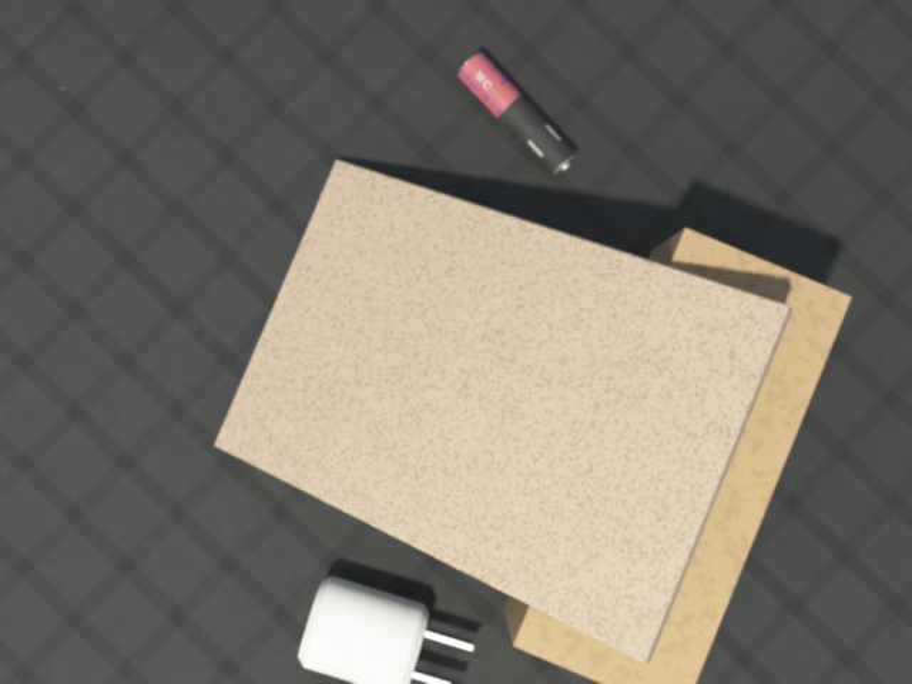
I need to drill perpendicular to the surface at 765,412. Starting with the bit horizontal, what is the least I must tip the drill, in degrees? 90
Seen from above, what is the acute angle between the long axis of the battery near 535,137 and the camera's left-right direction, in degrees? 47
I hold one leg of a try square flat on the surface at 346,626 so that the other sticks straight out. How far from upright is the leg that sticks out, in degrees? 3
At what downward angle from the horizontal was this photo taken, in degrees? 87
